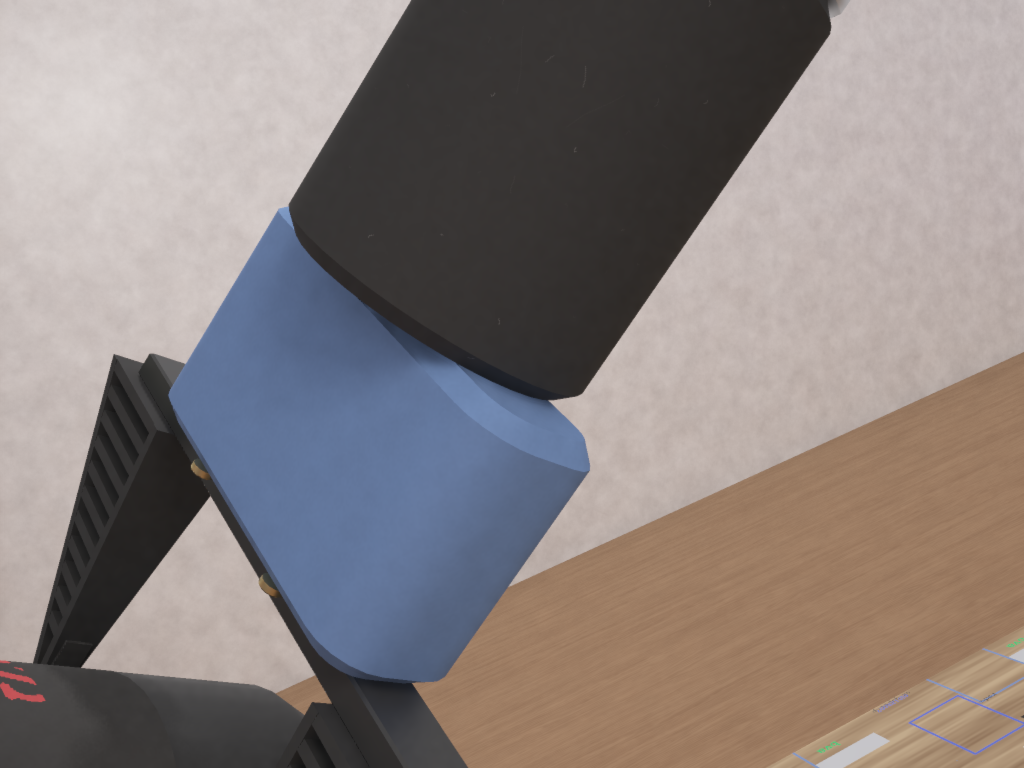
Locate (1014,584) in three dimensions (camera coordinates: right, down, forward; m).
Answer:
(1.157, 0.461, 2.578)

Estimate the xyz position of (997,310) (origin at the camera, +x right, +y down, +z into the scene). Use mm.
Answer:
(1877, -284, 4331)

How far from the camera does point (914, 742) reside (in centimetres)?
63.7

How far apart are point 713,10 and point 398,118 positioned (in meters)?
0.048

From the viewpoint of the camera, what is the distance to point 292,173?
10.442 feet

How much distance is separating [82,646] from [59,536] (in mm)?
2961

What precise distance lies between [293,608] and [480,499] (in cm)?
3.7

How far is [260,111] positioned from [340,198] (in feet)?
10.272

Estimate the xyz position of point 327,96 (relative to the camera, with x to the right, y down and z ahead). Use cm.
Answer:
(-52.9, -82.5, 321.4)

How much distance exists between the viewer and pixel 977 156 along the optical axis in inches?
167.49

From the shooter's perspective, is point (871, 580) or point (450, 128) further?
point (871, 580)

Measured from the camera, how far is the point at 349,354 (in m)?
0.184

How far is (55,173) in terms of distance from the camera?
2927mm

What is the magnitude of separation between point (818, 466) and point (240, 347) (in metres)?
3.745

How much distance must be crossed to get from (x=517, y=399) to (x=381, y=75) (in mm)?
54

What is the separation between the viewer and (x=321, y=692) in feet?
10.289

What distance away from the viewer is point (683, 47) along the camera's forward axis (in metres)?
0.158

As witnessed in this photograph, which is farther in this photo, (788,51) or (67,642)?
(67,642)

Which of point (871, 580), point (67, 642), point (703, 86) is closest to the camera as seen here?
point (703, 86)

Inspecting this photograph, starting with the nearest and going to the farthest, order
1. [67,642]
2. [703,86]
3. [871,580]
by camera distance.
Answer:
[703,86]
[67,642]
[871,580]

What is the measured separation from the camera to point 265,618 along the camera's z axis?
320.6cm

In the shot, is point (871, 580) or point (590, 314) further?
point (871, 580)

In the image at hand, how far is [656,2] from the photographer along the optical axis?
156 millimetres
